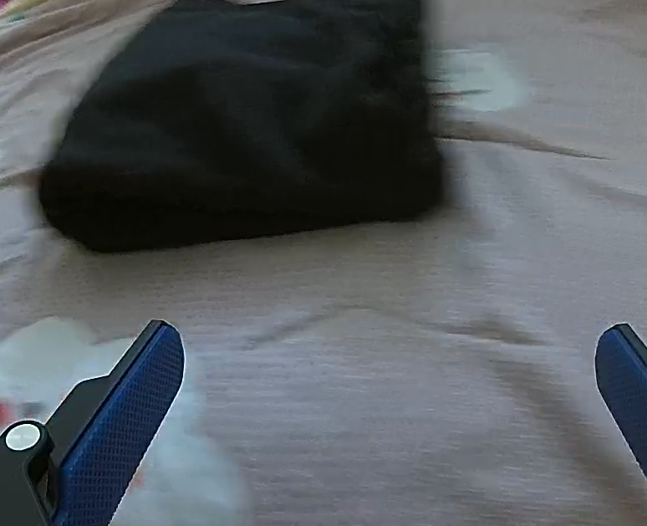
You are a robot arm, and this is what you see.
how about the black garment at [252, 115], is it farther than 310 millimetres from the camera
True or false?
false
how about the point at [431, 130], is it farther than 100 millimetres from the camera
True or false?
true
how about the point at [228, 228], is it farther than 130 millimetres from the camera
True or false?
true
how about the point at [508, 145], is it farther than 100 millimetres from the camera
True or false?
true
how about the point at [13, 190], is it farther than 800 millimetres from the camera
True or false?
false
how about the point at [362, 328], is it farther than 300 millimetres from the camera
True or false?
false
